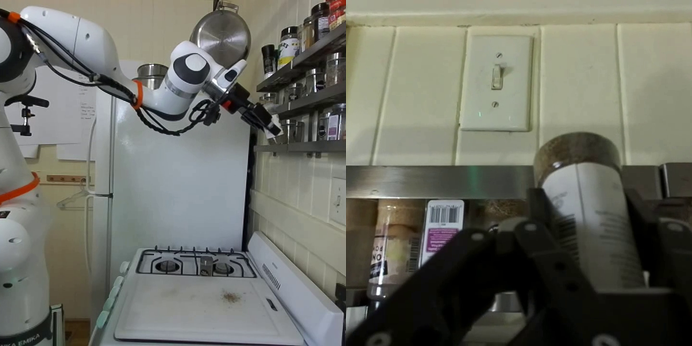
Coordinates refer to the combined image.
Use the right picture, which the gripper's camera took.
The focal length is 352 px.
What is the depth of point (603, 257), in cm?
13.1
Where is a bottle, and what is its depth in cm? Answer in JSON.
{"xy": [604, 240], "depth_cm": 13.4}
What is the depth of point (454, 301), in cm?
9.9
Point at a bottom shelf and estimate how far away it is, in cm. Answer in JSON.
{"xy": [388, 182], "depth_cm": 25.1}
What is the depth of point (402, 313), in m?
0.09
